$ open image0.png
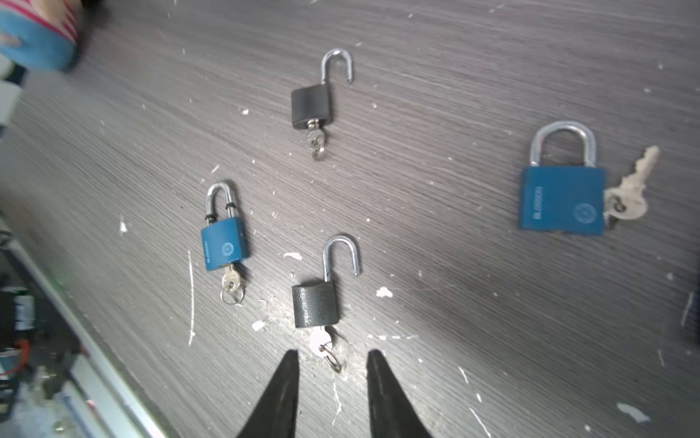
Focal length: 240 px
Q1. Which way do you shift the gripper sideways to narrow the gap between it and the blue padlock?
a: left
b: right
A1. b

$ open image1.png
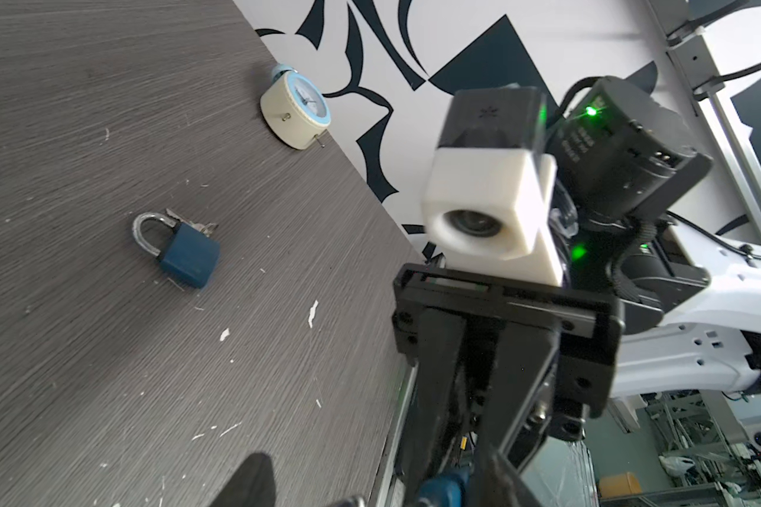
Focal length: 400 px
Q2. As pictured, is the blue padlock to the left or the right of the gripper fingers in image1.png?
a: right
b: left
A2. b

